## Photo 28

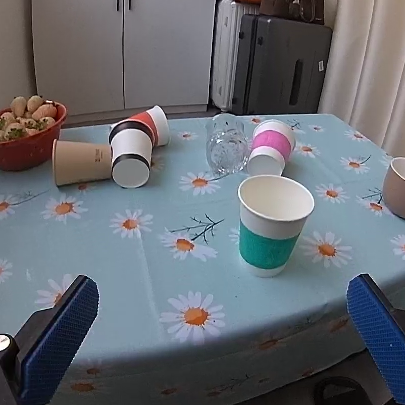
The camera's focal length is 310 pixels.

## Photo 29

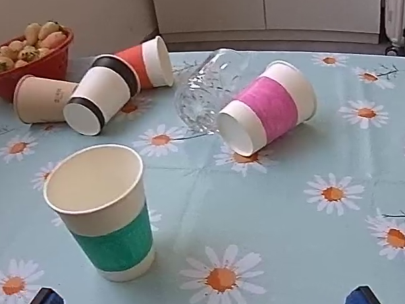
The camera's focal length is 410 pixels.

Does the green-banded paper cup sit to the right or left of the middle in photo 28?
right
